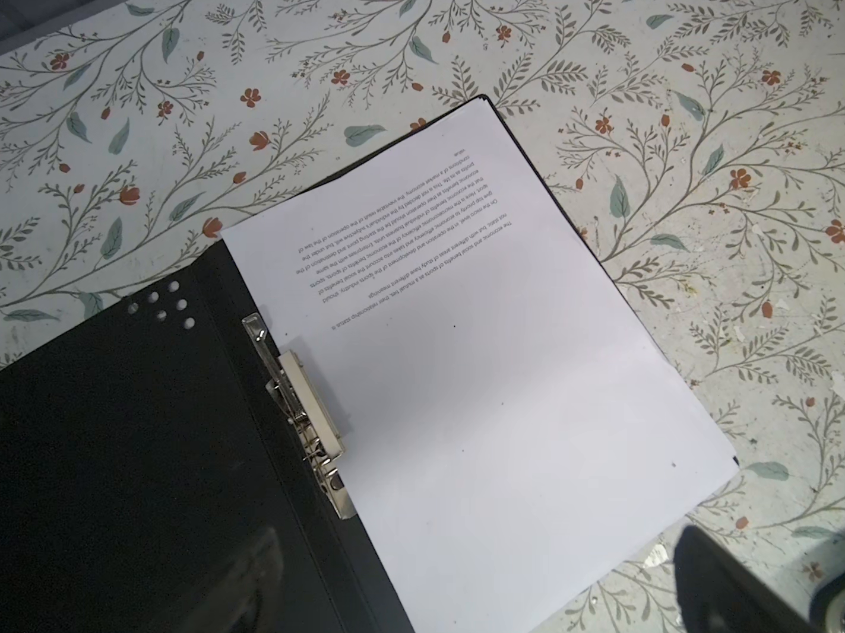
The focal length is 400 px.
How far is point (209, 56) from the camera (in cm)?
33.6
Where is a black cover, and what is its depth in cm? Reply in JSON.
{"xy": [97, 479], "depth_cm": 26.0}
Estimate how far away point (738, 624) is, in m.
0.072
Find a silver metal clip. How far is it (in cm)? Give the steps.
Pixel: (291, 390)
Edges: (250, 315), (352, 503)
Apparent size = sqrt((352 - 250)^2 + (503 - 315)^2) = 214 px
Actual size ≈ 12.9 cm
Distance from the camera = focal length * actual size / apparent size = 400 * 12.9 / 214 = 24.1 cm
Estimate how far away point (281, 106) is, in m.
0.323
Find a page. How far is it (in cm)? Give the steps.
Pixel: (532, 442)
Edges: (371, 159), (594, 580)
Apparent size = sqrt((594 - 371)^2 + (580 - 159)^2) = 476 px
Actual size ≈ 30.4 cm
Distance from the camera = focal length * actual size / apparent size = 400 * 30.4 / 476 = 25.5 cm
